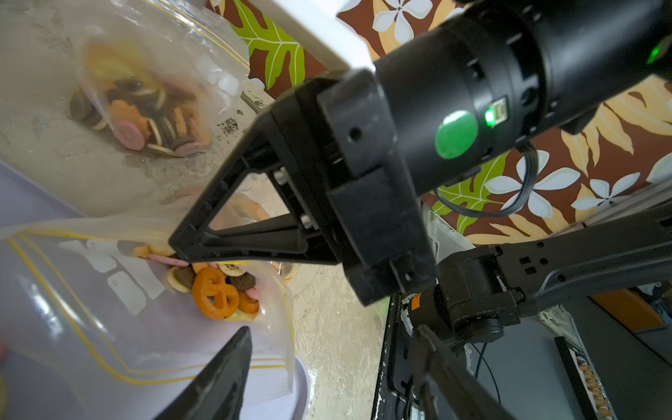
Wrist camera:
For alignment with the ziploc bag near [162, 63], what lateral step should the arm take? left: 0.177 m
How far must you still advance to be level with the ziploc bag near [162, 63]? 0.216 m
wrist view, how much up or down to line the jaws with the ziploc bag near [162, 63]? up: 0.103 m
